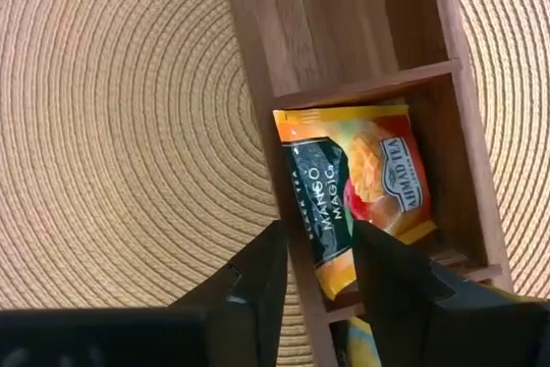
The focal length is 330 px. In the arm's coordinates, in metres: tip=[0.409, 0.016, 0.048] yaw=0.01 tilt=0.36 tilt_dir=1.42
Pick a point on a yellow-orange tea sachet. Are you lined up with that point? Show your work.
Yellow-orange tea sachet: pixel (363, 194)
Spot straight below the gripper: (323, 235)
Offset right in the picture ≈ 0.017 m
Offset up in the picture ≈ 0.014 m
Picture right, in the arm's axes = (cos(yaw), sin(yaw)) = (cos(0.01), sin(0.01)) = (1.000, 0.010)
Picture up, in the arm's axes = (-sin(yaw), cos(yaw)) = (-0.010, 1.000)
Move = offset right × picture right + offset up × picture up = 0.017 × (1.000, 0.010) + 0.014 × (-0.010, 1.000) = (0.017, 0.014) m
Target = tip + move = (0.409, 0.016) + (0.017, 0.014) = (0.426, 0.030) m
Distance to move = √(0.017² + 0.014²) = 0.022 m
Lined up (within 0.02 m)? 0.022 ≥ 0.02, so no
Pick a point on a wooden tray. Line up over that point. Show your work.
Wooden tray: pixel (326, 46)
Spot straight below the gripper: (323, 235)
Offset right in the picture ≈ 0.006 m
Offset up in the picture ≈ 0.081 m
Picture right, in the arm's axes = (cos(yaw), sin(yaw)) = (cos(0.01), sin(0.01)) = (1.000, 0.010)
Picture up, in the arm's axes = (-sin(yaw), cos(yaw)) = (-0.010, 1.000)
Move = offset right × picture right + offset up × picture up = 0.006 × (1.000, 0.010) + 0.081 × (-0.010, 1.000) = (0.005, 0.081) m
Target = tip + move = (0.409, 0.016) + (0.005, 0.081) = (0.414, 0.097) m
Distance to move = √(0.005² + 0.081²) = 0.081 m
Already lined up (within 0.02 m)? 0.081 ≥ 0.02, so no
